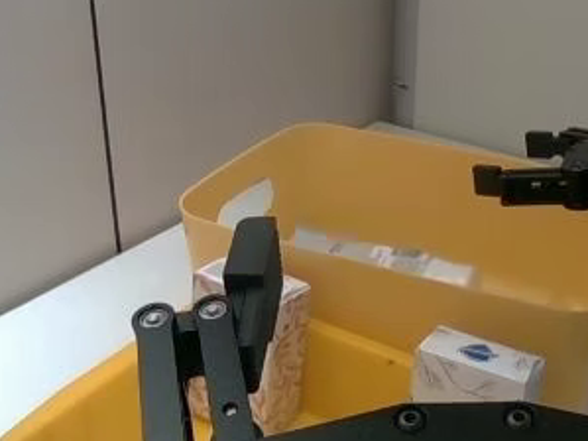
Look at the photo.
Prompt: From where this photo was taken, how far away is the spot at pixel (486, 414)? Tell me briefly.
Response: 12.5cm.

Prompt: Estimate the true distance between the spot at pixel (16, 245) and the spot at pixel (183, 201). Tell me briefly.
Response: Somewhere around 16.5cm.

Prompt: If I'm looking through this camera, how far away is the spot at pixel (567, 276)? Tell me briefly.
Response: The depth is 58.2cm.

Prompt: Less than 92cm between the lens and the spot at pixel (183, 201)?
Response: Yes.

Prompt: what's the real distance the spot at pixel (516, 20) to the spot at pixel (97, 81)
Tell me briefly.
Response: Looks like 45.2cm.

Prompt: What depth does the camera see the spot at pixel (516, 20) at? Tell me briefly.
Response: Around 81.4cm.

